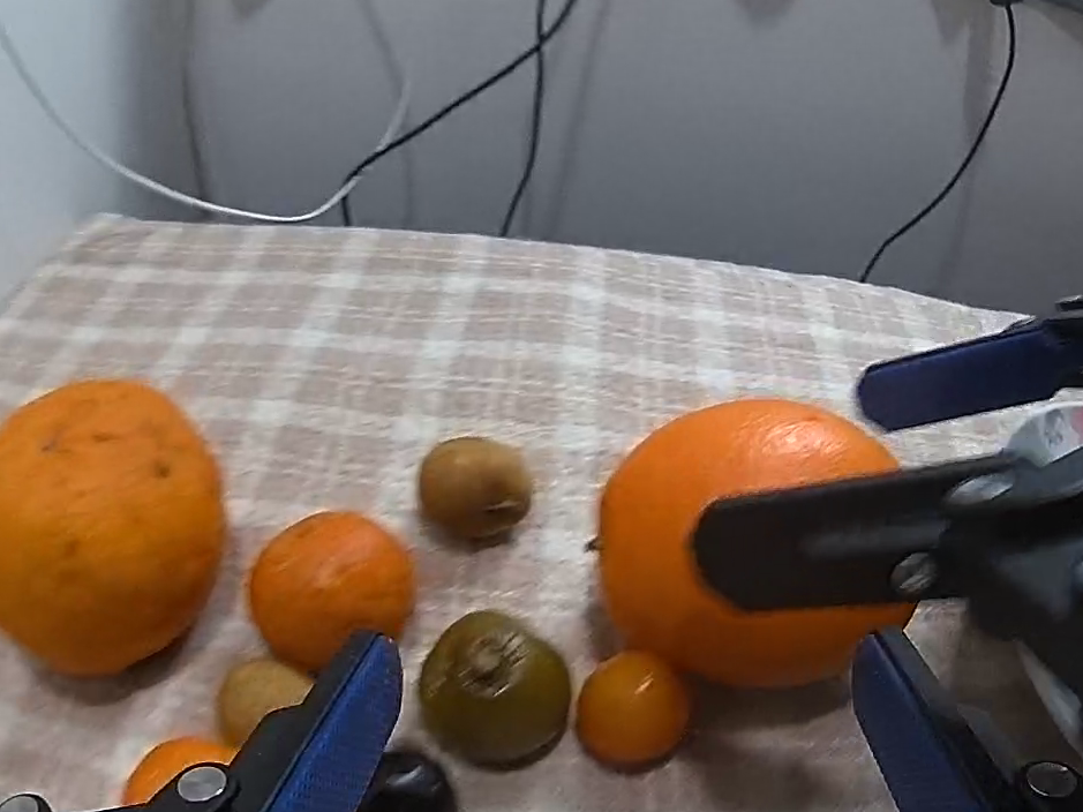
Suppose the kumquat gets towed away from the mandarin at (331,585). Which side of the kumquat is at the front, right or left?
right
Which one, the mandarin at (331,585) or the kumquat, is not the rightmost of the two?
the mandarin
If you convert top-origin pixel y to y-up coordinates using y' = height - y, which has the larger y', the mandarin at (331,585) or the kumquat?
the mandarin
